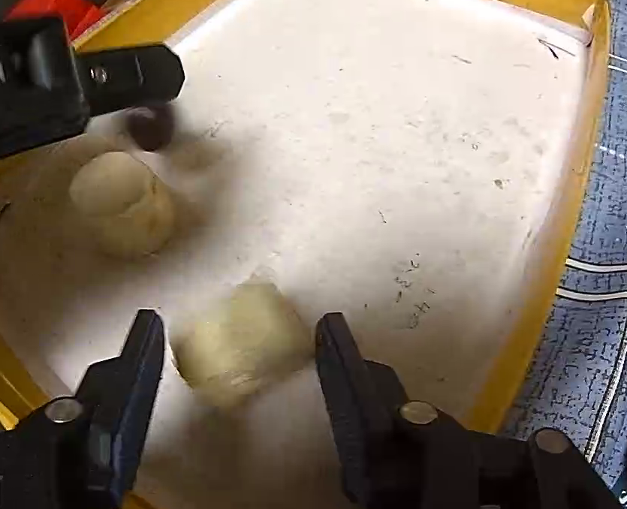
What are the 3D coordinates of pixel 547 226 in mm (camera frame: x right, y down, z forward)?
(92, -9, 164)

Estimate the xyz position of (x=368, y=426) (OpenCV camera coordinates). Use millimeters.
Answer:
(11, 31, 80)

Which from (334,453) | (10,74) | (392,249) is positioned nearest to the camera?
(10,74)

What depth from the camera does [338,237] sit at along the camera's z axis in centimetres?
17.3

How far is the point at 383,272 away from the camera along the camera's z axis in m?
0.164

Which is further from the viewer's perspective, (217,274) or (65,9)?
(65,9)

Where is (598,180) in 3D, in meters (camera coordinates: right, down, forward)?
(0.129, -0.028, 0.176)

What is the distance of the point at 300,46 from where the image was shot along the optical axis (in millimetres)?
235

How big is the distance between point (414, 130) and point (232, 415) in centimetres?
13.9

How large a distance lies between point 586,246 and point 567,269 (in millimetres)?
14

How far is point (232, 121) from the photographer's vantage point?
209 millimetres

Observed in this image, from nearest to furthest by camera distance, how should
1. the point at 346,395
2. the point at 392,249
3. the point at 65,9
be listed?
the point at 346,395 → the point at 392,249 → the point at 65,9

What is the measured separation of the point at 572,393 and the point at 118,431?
0.130 meters

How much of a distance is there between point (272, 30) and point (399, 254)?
0.527ft

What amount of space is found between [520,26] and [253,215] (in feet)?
0.639

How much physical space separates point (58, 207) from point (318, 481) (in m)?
0.163

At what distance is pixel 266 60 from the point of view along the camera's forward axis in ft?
0.758

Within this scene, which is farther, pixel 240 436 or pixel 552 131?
pixel 552 131

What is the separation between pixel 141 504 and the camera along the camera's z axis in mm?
117

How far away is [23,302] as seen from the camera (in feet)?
0.548

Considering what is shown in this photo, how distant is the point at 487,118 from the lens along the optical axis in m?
0.197

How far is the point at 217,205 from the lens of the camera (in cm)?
18.5
